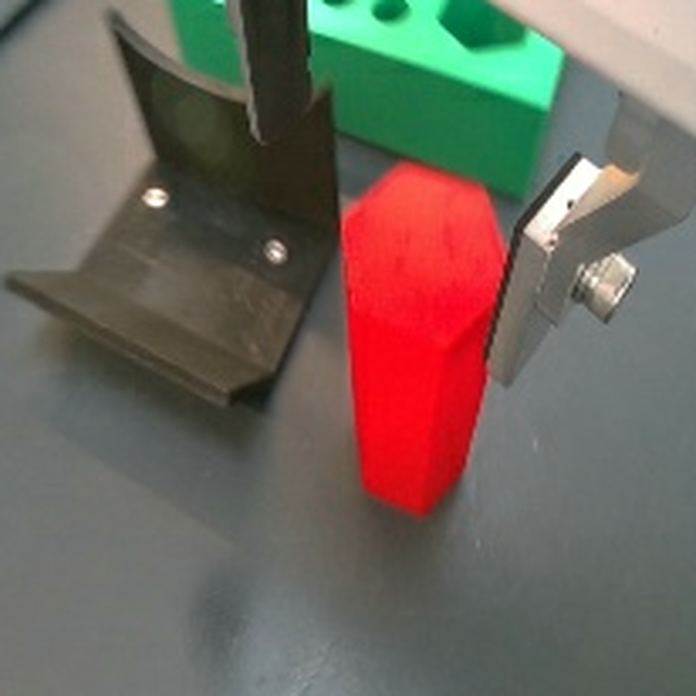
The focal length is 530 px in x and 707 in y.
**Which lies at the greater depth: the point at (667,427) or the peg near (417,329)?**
The point at (667,427).

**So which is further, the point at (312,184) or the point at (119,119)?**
The point at (119,119).

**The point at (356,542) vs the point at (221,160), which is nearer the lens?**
The point at (356,542).

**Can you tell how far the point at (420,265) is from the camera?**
147 mm.

